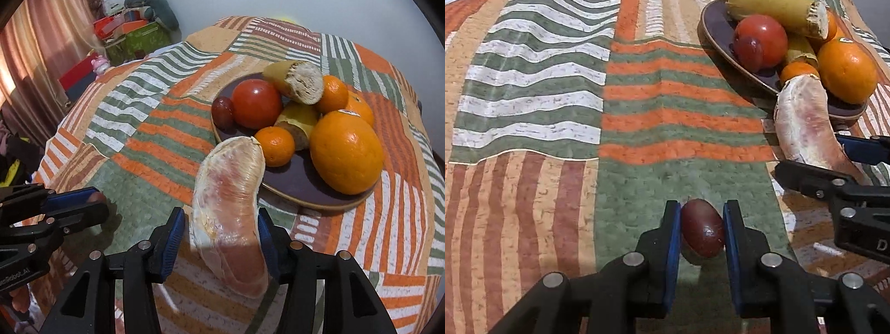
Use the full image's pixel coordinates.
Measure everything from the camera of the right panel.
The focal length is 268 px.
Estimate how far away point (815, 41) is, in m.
0.23
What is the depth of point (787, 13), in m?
0.20
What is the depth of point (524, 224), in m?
0.10
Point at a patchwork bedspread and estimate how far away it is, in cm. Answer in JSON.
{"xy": [539, 104], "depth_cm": 15.3}
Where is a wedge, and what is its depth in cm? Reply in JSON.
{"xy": [803, 127], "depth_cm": 17.0}
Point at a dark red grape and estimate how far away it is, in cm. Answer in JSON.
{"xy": [702, 227], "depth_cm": 11.1}
